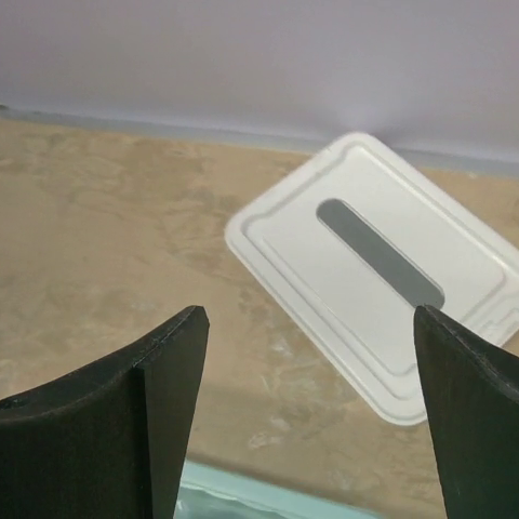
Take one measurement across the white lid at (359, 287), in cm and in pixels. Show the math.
True span ≈ 21.0 cm
Edge pixels: (309, 336), (452, 199)
Span in the image = √((452 - 309)² + (336 - 199)²) = 198 px
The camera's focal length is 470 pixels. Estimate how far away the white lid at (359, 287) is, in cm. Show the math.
Depth = focal length × true span / span in the image = 470 × 21.0 / 198 = 49.8 cm
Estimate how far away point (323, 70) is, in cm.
49.8
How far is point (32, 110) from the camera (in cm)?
66.4
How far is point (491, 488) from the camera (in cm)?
8.6
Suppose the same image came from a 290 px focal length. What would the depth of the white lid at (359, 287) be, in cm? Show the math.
Depth = focal length × true span / span in the image = 290 × 21.0 / 198 = 30.8 cm
